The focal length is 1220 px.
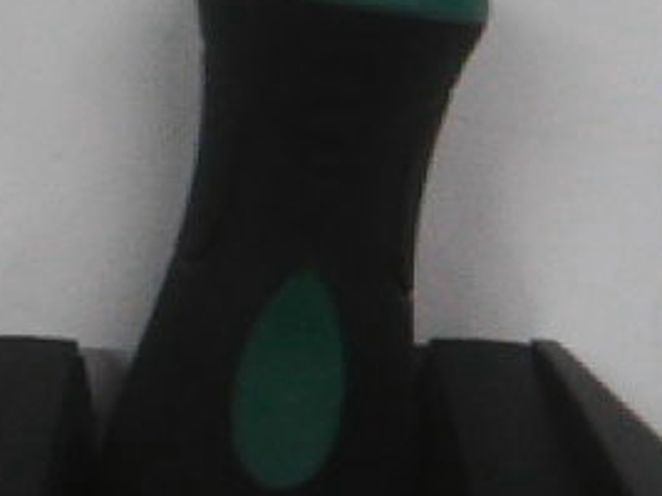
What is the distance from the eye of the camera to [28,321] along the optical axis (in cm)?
12.1

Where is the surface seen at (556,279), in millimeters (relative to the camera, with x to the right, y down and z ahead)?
(22, 3, 125)

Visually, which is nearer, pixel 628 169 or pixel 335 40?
pixel 335 40

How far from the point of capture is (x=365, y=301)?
0.10 m

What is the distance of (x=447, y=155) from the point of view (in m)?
0.12

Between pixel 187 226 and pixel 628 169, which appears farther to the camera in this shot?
pixel 628 169

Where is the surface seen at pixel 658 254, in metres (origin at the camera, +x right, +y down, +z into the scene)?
(0.034, 0.000, 0.130)

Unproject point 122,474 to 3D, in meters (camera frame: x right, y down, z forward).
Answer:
(-0.017, 0.018, 0.103)

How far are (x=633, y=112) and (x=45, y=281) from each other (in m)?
0.07

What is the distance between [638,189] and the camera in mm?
137

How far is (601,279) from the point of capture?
12.6cm

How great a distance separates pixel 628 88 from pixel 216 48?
2.05 inches

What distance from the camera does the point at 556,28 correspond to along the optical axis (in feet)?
0.40

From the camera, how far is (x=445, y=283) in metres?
0.12

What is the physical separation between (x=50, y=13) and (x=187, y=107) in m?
0.02

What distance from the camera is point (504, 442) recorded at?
0.10m

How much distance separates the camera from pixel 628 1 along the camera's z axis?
128mm

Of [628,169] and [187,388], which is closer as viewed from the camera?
[187,388]

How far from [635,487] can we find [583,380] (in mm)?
19
